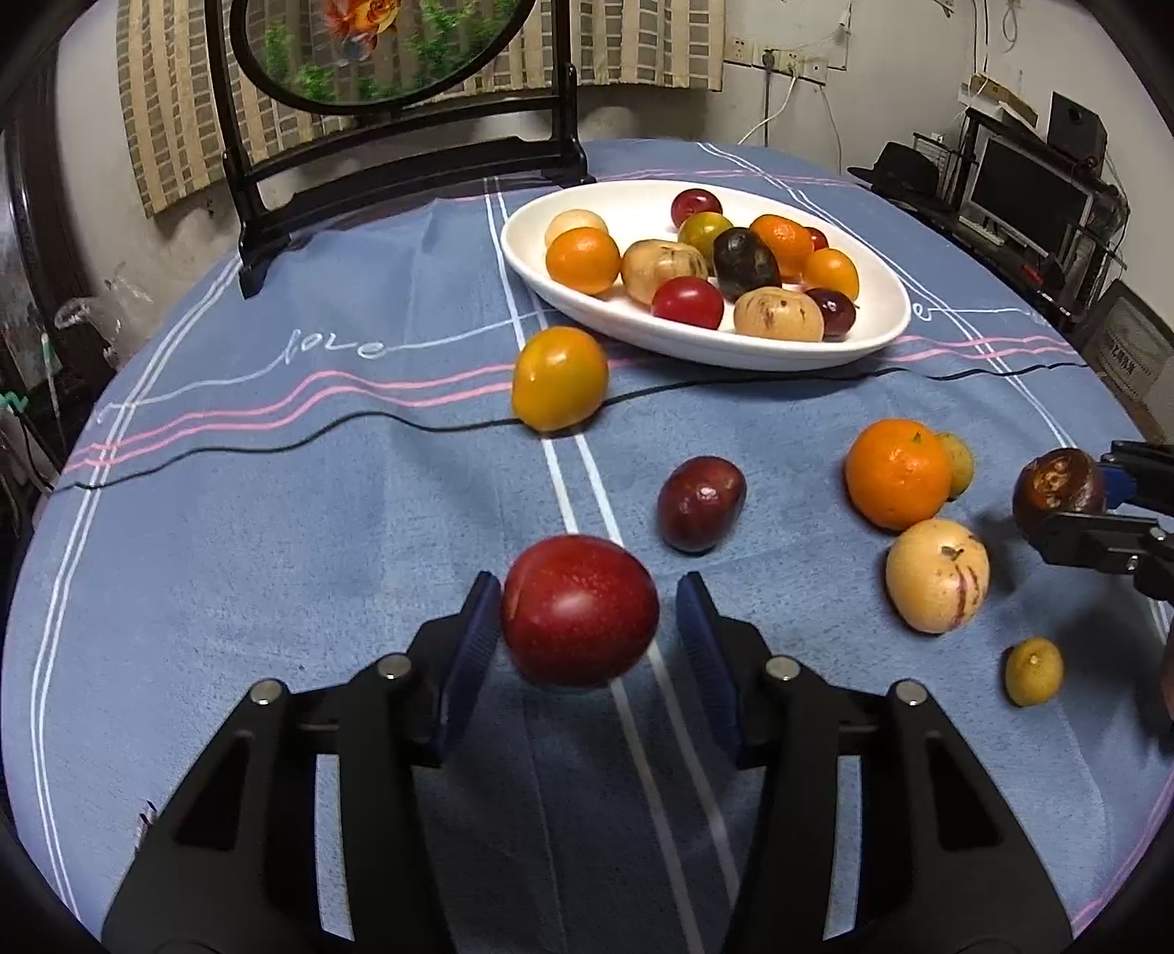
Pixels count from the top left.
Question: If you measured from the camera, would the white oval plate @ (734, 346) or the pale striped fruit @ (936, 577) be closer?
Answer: the pale striped fruit

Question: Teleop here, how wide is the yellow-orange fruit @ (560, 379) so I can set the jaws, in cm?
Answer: 3.8 cm

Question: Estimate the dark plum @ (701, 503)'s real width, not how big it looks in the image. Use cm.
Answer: 2.6 cm

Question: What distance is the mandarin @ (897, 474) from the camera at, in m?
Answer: 0.131 m

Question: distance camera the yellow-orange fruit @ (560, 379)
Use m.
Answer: 0.168 m

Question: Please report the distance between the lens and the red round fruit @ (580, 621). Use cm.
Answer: 9.9 cm

